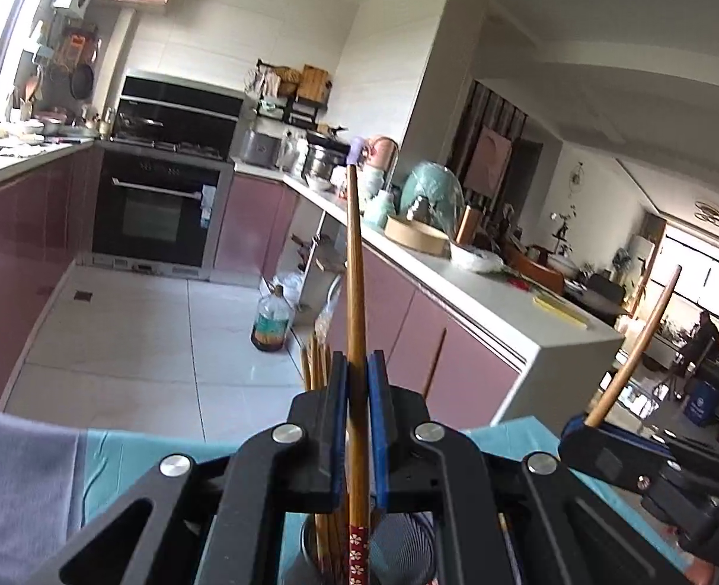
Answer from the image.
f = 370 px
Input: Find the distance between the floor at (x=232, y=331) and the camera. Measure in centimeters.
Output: Looks like 186.1 centimeters.
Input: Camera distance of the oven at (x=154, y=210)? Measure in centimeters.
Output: It's roughly 191.5 centimeters from the lens.
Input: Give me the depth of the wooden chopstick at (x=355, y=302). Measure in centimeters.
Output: The camera is 14.4 centimeters from the wooden chopstick at (x=355, y=302).
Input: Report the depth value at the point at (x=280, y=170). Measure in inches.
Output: The camera is 88.8 inches from the point at (x=280, y=170).
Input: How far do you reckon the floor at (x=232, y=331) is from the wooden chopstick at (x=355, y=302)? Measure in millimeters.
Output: They're about 1858 millimeters apart.
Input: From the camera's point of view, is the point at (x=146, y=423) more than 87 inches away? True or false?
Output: False.
